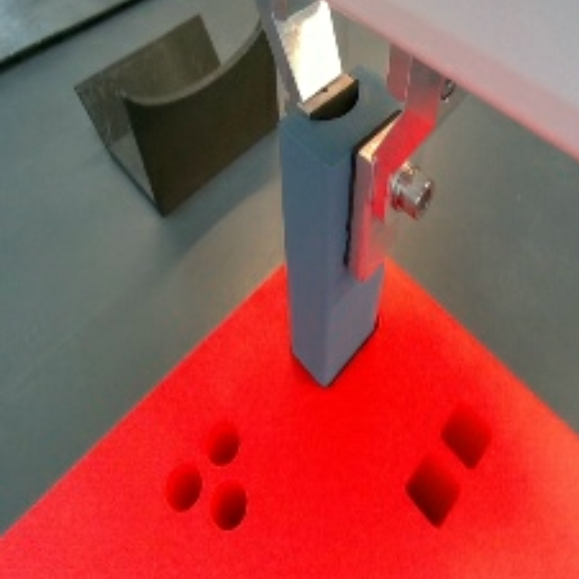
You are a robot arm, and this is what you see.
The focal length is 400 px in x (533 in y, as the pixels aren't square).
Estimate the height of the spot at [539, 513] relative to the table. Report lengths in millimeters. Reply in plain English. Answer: Its height is 50 mm.
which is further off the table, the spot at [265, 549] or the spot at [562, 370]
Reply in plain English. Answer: The spot at [265, 549] is higher.
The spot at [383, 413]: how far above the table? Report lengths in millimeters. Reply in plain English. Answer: It's 49 mm up.
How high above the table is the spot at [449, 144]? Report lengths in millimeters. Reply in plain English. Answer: Its height is 0 mm.
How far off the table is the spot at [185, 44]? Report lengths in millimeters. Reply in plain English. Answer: It's 29 mm up.
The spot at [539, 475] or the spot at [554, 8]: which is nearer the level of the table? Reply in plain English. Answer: It's the spot at [539, 475].
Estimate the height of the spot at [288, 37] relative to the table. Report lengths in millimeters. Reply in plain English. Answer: It's 157 mm up.
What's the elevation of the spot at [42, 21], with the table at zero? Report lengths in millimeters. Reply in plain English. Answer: Its height is 17 mm.
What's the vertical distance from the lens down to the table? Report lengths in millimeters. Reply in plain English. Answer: It's 216 mm up.
